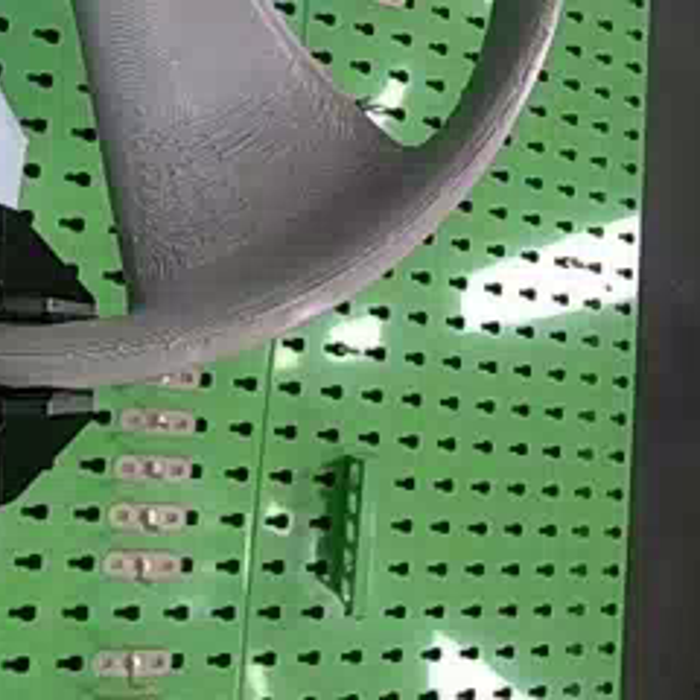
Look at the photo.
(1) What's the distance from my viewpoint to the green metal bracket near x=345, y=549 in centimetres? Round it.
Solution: 68
